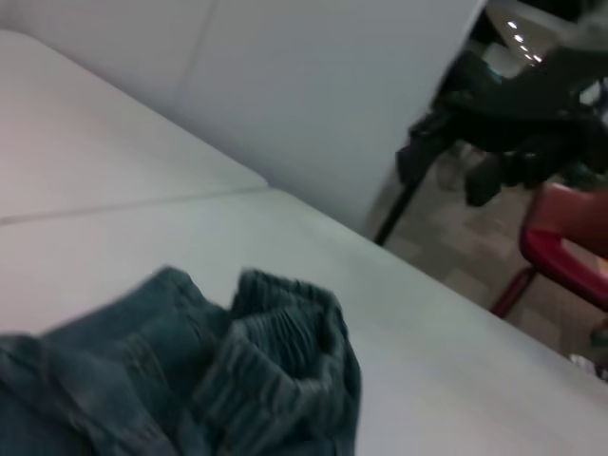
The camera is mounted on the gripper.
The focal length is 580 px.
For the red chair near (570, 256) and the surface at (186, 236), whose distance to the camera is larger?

the red chair near (570, 256)

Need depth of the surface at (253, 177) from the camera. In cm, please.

approx. 90 cm

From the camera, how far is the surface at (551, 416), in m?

approx. 0.59 m

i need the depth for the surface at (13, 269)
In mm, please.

approx. 428 mm

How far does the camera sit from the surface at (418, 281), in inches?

approx. 31 in

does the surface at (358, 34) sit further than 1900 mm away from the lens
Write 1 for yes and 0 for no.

0

